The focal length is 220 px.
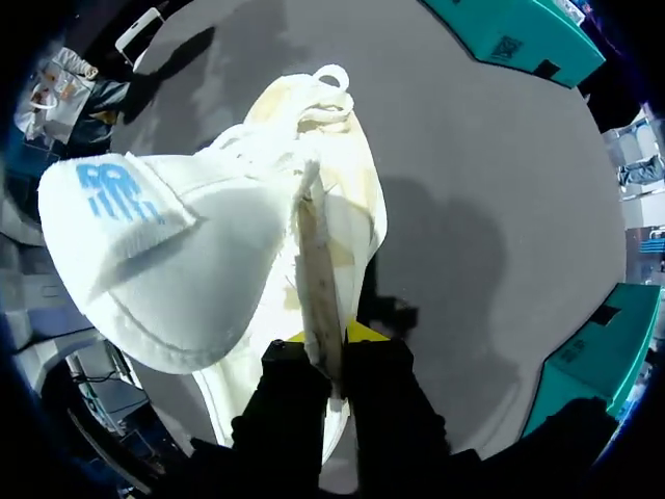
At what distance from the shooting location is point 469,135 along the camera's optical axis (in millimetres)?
169

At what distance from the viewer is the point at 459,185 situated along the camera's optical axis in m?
0.17

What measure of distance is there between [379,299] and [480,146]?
0.583ft

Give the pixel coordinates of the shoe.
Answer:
(343, 207)

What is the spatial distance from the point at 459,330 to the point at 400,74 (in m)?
0.26

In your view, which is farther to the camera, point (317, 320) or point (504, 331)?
point (504, 331)

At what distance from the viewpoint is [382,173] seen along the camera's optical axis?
0.18 m

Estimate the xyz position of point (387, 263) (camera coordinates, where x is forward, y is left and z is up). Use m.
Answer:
(0.174, -0.042, -0.019)

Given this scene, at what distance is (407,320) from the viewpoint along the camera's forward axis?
0.17 m

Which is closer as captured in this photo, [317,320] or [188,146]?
[317,320]

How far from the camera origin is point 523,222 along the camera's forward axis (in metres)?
0.16

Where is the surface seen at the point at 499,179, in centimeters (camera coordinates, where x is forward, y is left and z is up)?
(16.5, -16.1, 6.0)

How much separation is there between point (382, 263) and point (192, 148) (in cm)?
23.6

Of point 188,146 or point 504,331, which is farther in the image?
point 188,146

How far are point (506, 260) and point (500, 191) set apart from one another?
0.07 metres

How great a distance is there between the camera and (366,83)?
180 millimetres

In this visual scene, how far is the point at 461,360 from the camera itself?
16.3 cm

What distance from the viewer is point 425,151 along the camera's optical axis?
0.569ft
